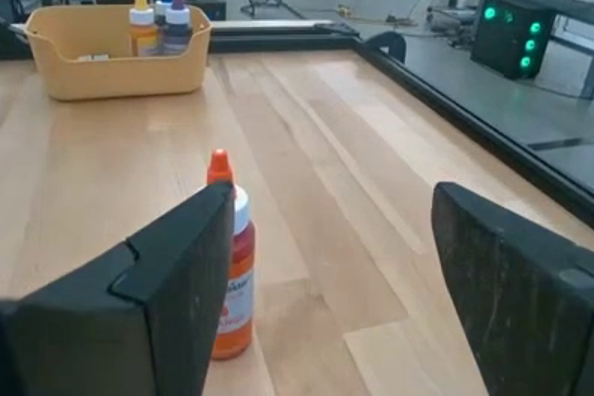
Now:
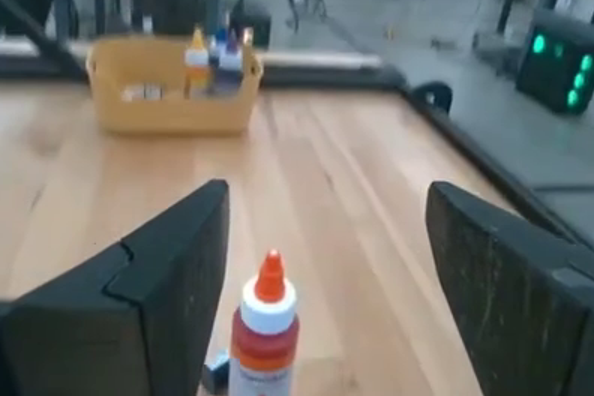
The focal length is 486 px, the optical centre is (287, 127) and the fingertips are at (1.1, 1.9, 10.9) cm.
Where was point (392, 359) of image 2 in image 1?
[358, 275]
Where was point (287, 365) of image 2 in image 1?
[246, 272]
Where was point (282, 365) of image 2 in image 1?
[241, 271]
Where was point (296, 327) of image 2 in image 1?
[251, 233]
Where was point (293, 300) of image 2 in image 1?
[245, 203]
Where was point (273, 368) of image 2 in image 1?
[231, 274]
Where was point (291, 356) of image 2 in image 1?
[250, 262]
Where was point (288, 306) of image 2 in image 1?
[241, 206]
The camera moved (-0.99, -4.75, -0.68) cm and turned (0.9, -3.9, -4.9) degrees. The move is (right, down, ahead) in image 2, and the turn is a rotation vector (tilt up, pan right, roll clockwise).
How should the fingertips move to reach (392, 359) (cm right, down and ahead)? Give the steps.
In image 1: (358, 275)
Lens distortion: small
Without the rotation = (358, 275) rotated by (-0.9, 3.9, 4.9) degrees = (379, 292)
Shift in y = 292 - 359 = -67 px
Pixels from centre = 292 - 127 = 165 px
Depth = (focal length × move down - pixels from centre × move ahead) / shift = (486 × (-4.75) - 165 × (-0.68)) / (-67) = (-2308.5 - (-112.2)) / (-67) = -2196.3 / (-67) = 32.8 cm
Right of the camera = (x - centre x) × depth / focal length = (392 - 287) × 32.8 / 486 = 7.1 cm
Down from the camera = (y - centre y) × depth / focal length = (359 - 127) × 32.8 / 486 = 15.7 cm
From the fingertips = (right, down, depth) - fingertips = (7.1, 15.7, 32.8) - (1.1, 1.9, 10.9) = (6.0, 13.8, 21.9) cm
Between the fingers? no
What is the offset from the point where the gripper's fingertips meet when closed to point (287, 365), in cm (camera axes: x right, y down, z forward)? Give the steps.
In image 1: (246, 272)
Lens distortion: small
Without the rotation = (246, 272) rotated by (-0.9, 3.9, 4.9) degrees = (266, 277)
Shift in y = 277 - 365 = -88 px
Pixels from centre = 277 - 127 = 150 px
Depth = (focal length × move down - pixels from centre × move ahead) / shift = (486 × (-4.75) - 150 × (-0.68)) / (-88) = (-2308.5 - (-102)) / (-88) = -2206.5 / (-88) = 25.1 cm
Right of the camera = (x - centre x) × depth / focal length = (287 - 287) × 25.1 / 486 = 0.0 cm
Down from the camera = (y - centre y) × depth / focal length = (365 - 127) × 25.1 / 486 = 12.3 cm
From the fingertips = (right, down, depth) - fingertips = (0.0, 12.3, 25.1) - (1.1, 1.9, 10.9) = (-1.1, 10.4, 14.2) cm
Between the fingers? no
